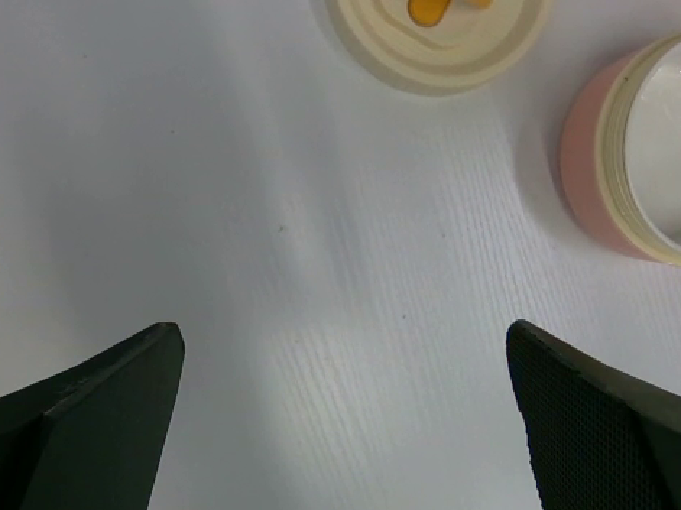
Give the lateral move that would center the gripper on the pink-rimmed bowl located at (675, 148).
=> Right 18.1cm
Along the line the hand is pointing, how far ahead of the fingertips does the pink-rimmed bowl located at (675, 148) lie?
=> 16.3cm
